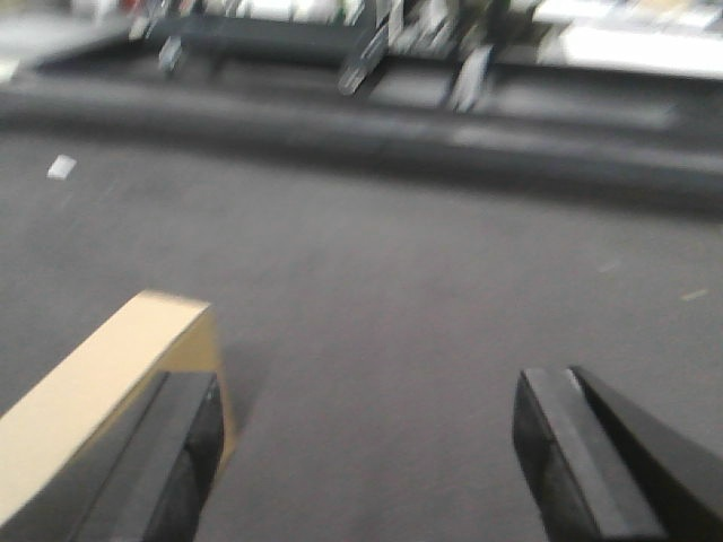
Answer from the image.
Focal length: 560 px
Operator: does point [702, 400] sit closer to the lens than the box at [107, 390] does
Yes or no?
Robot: no
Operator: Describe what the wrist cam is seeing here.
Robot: A blurry view across a dark grey surface, with two dark gripper fingers at the bottom, a tan block-shaped object at lower left and a dark raised edge with cluttered items behind it.
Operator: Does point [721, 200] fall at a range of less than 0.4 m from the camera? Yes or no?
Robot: no
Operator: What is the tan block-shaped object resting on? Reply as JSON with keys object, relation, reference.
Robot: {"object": "tan block-shaped object", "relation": "on", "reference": "dark grey surface"}
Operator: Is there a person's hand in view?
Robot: No, there's no hand in view.
